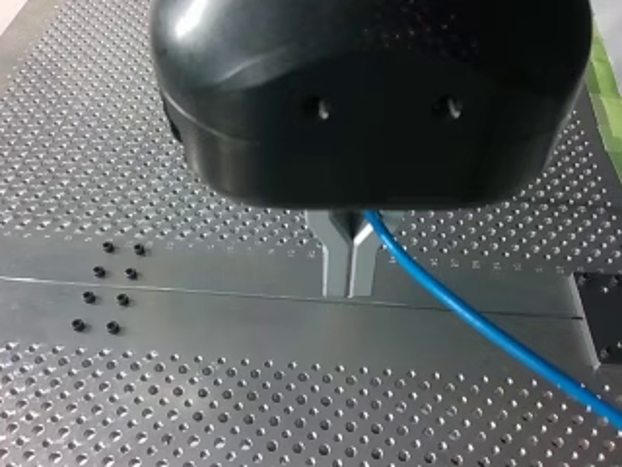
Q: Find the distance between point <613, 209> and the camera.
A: 630 millimeters
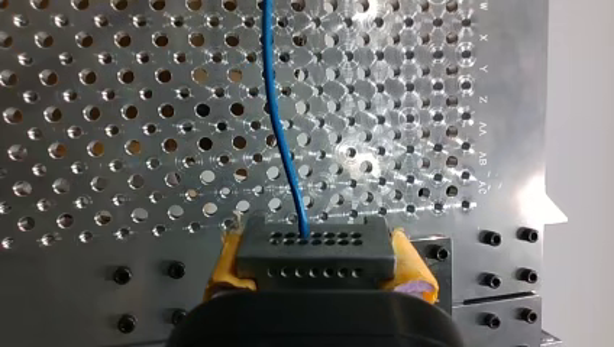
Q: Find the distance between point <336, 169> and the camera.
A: 279 millimeters
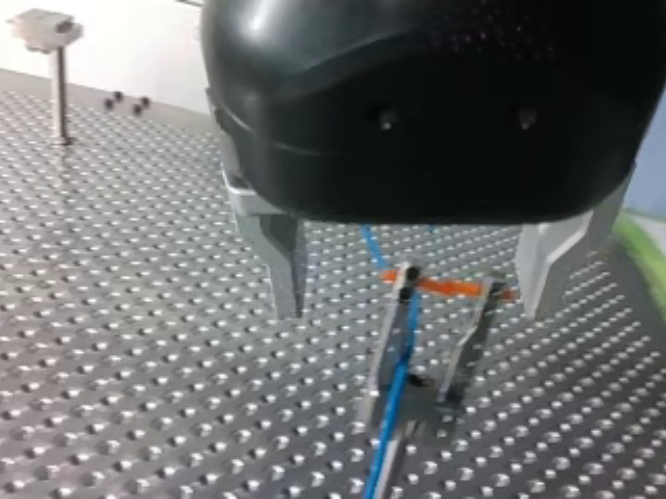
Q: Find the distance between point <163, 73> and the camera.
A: 777 millimeters
